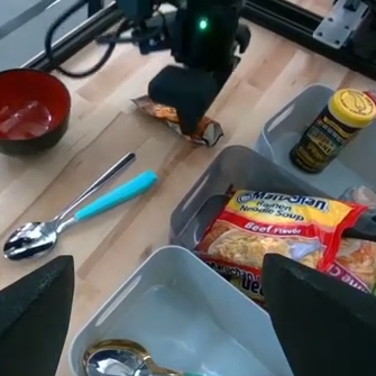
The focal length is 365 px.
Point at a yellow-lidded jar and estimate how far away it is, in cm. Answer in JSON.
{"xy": [330, 129], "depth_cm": 41.5}
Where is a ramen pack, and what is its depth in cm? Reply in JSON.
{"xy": [279, 226], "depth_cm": 34.8}
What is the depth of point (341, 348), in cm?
7.2
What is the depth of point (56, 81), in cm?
43.4
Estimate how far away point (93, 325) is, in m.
0.290
